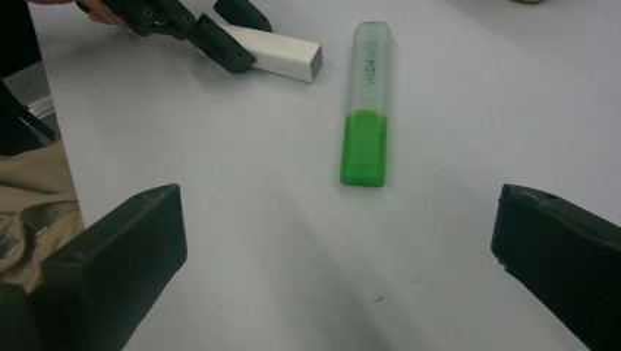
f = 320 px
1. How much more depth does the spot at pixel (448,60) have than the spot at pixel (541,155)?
3.9 cm
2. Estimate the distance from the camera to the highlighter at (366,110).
18.1 cm
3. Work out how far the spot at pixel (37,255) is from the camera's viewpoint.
21.4 cm
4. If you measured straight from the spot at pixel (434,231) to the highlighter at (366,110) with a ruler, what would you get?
7.5 cm
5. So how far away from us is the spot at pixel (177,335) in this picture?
15.3 cm
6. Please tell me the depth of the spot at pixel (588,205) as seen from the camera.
15.4 cm
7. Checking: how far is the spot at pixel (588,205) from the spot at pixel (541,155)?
3.2 cm
